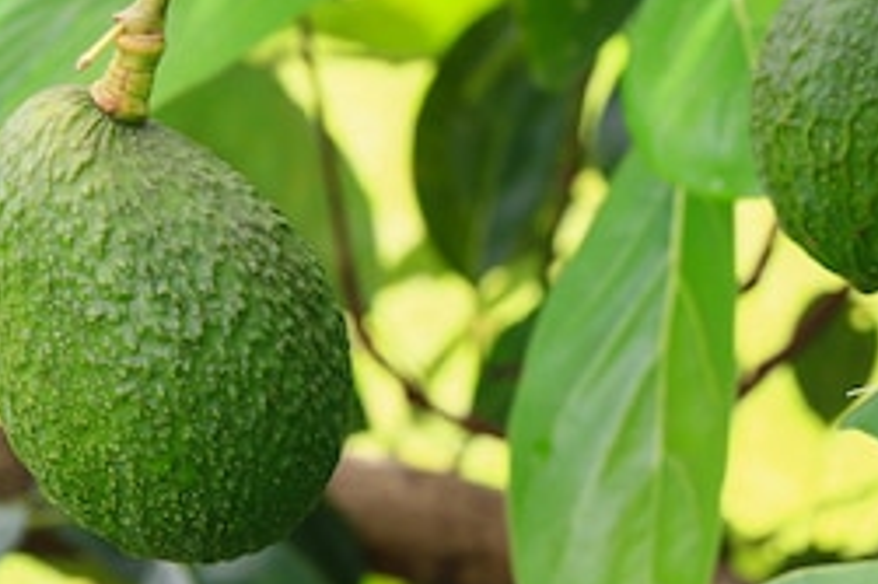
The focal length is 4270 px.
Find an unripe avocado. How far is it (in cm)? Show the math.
Position in the image: (152, 333)
Endpoints: (26, 103), (267, 543)
Apparent size = √((267 - 26)² + (543 - 103)²) = 502 px
Physical size ≈ 8.8 cm
Distance from the camera = focal length · physical size / apparent size = 4270 · 8.8 / 502 = 74.9 cm
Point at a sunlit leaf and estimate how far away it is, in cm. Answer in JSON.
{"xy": [627, 421], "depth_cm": 94.0}
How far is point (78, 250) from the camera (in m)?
0.746
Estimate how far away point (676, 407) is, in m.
0.937
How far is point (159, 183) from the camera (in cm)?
75.4
